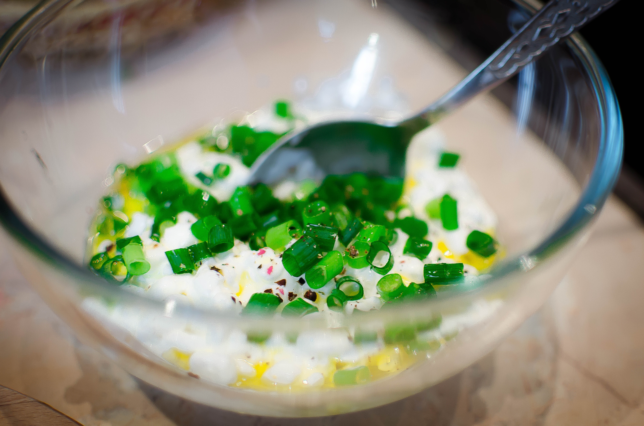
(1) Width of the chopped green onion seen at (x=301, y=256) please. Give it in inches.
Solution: 0.3 in.
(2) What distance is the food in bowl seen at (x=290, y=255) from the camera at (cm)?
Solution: 14.2 cm.
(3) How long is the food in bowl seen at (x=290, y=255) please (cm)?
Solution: 11.0 cm.
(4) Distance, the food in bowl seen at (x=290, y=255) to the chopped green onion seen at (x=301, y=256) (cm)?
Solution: 0.3 cm.
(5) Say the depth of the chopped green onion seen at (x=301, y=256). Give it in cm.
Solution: 14.2 cm.
